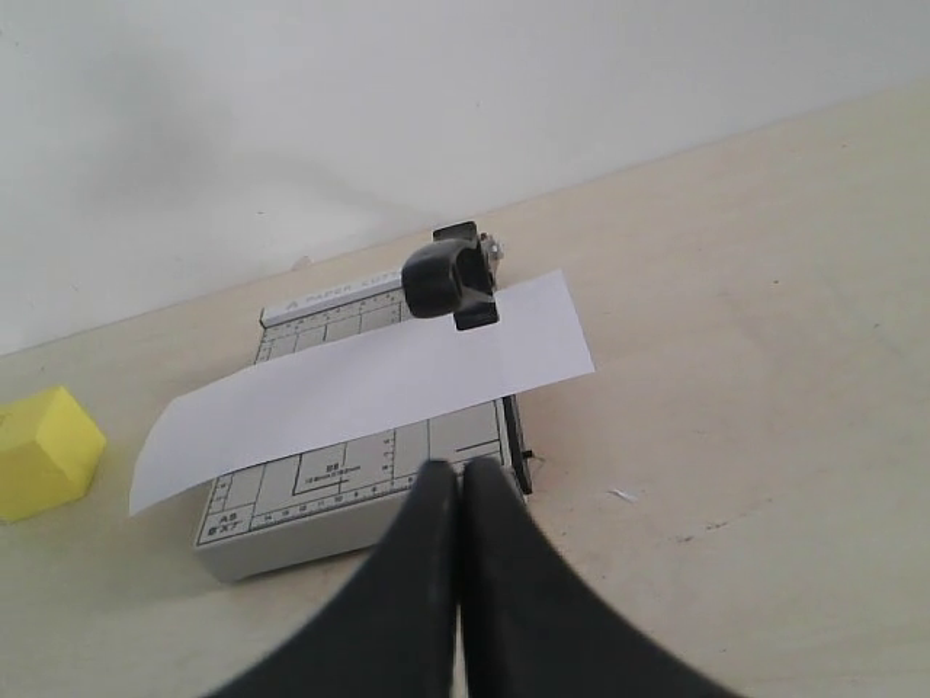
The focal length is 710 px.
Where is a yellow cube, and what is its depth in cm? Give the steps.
Location: (53, 444)
Endpoints: (53, 388), (53, 506)
Apparent span = 506 - 388 = 118 px
Real span ≈ 8.3 cm
Depth = focal length × real span / apparent span = 710 × 8.3 / 118 = 49.9 cm
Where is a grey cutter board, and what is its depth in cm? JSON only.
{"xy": [321, 502], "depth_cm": 38.0}
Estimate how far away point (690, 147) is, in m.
0.64
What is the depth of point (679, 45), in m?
0.59
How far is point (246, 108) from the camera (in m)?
0.61
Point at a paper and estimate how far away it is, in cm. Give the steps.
Location: (411, 371)
Endpoints: (140, 456), (577, 320)
Apparent span = √((577 - 140)² + (456 - 320)²) = 458 px
Real span ≈ 29.8 cm
Depth = focal length × real span / apparent span = 710 × 29.8 / 458 = 46.2 cm
